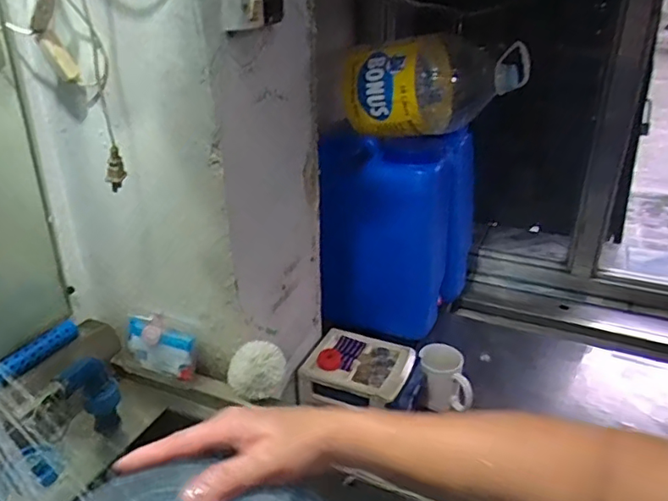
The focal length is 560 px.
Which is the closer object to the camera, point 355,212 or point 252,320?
point 252,320

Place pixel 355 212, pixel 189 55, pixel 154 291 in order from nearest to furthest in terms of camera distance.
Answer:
pixel 189 55 → pixel 154 291 → pixel 355 212

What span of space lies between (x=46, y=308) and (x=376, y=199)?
642mm

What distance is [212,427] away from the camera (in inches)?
16.14

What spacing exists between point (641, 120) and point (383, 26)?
733 millimetres

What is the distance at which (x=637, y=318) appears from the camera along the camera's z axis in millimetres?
1278

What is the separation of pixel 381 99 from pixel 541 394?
638 mm

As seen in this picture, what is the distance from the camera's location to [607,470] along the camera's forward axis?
0.367 meters

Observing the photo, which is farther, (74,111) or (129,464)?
(74,111)

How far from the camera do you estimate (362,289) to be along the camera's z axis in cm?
128.6

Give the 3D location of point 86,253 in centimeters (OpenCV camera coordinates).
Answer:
(-34.1, 0.4, 77.5)

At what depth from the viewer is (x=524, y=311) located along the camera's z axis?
1.315 meters

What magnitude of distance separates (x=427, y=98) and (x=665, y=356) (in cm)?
73.4

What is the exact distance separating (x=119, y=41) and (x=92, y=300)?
14.86 inches

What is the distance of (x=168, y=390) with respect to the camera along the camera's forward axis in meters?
0.752

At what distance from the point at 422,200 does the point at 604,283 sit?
0.571 metres

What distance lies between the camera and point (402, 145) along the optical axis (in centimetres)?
108.7

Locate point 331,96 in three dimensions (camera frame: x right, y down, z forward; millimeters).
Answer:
(-5, -305, 1113)

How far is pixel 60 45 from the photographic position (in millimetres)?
636

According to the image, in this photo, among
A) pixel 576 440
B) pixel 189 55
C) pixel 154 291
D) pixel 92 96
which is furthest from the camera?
pixel 154 291

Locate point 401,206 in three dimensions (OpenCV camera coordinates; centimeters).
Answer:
(13.7, -9.0, 113.6)

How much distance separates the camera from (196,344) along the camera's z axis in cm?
74.0

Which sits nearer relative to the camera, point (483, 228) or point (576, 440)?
point (576, 440)
